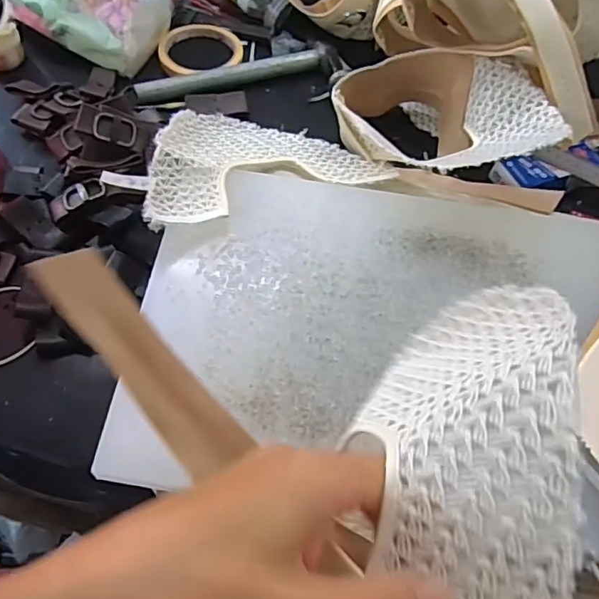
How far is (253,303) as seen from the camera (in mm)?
385

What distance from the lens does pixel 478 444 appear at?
19.2 cm

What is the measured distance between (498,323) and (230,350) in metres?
0.175

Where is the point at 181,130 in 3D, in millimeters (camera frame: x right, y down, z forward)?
(-109, -155, 478)

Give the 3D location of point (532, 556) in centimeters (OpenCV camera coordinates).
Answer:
(7.3, 8.1, 18.0)

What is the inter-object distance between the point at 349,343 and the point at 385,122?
0.975ft

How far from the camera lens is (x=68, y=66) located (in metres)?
0.560

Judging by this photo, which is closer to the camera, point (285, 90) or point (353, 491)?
point (353, 491)

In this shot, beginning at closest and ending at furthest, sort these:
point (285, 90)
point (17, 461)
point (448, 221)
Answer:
point (17, 461)
point (448, 221)
point (285, 90)

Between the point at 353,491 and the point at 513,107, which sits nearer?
the point at 353,491

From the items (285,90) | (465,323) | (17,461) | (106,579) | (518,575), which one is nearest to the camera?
(106,579)

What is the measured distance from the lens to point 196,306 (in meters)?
0.379

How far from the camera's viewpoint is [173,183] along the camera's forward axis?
1.361 feet

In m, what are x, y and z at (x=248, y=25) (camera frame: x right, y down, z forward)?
(-0.062, -0.328, 0.625)

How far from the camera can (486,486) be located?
0.187 metres

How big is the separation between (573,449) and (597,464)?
0.201 metres

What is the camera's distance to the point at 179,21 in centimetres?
61.6

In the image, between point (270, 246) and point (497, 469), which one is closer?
point (497, 469)

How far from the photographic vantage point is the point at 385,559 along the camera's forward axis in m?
0.201

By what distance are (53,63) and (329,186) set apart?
1.159 feet

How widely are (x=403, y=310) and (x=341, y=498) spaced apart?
223 millimetres

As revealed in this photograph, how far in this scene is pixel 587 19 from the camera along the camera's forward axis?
1.589 ft

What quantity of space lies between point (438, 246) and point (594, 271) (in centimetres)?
12.0
